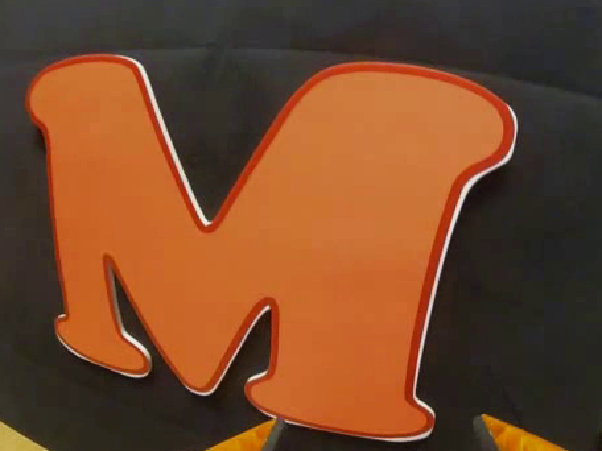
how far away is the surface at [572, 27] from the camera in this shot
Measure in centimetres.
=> I'd estimate 18.5 centimetres.
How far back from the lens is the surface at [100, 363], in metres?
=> Maybe 0.356 metres.
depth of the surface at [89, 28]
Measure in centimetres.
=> Roughly 26.8 centimetres.
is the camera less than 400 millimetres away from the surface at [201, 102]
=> Yes.
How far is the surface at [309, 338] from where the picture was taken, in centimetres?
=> Looks like 27.7 centimetres.
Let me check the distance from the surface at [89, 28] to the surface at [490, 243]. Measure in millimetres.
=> ~342 millimetres
